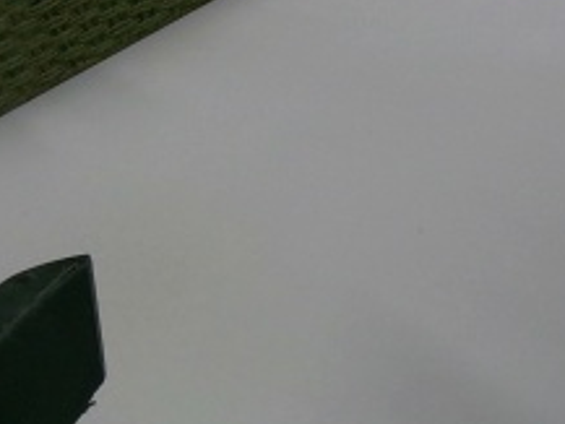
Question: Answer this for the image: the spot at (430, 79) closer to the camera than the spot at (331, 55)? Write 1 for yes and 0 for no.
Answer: 1

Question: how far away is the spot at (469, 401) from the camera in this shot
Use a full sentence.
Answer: The estimated depth of the spot at (469, 401) from the camera is 0.175 metres.

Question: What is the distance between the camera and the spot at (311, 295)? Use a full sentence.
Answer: The distance from the camera to the spot at (311, 295) is 0.227 metres.

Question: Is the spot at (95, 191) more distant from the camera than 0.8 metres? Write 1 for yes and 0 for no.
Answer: 0

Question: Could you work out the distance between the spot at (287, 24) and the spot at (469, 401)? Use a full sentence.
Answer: The spot at (469, 401) lies at a distance from the spot at (287, 24) of about 0.329 metres.

